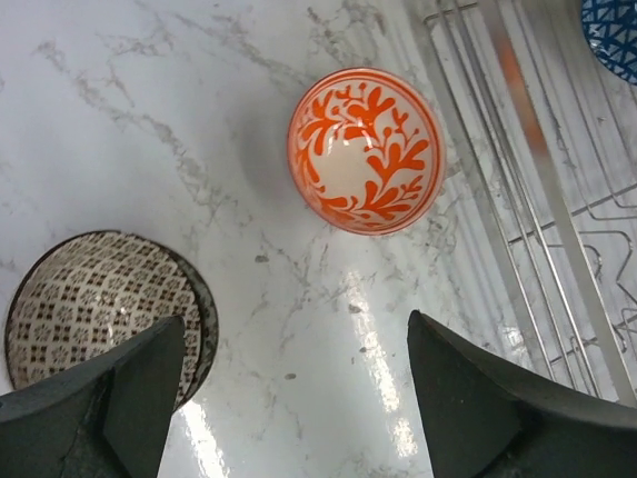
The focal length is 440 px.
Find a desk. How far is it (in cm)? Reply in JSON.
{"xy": [105, 133], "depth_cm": 31.4}
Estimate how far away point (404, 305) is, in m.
0.36
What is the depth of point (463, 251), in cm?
37.5
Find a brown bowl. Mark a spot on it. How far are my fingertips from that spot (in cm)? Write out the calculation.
Where the fingertips would meet: pixel (294, 322), depth ≈ 14.9 cm
Brown bowl: pixel (93, 311), depth ≈ 27.6 cm
Forward = object depth - fingertip depth = 27.6 - 14.9 = 12.7 cm
Right of the fingertips ≈ -12.9 cm
Down from the fingertips ≈ 0.9 cm
Total distance = √(forward² + right² + down²) = √(12.7² + (-12.9)² + 0.9²) = 18.1 cm
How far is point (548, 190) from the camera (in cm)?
28.4
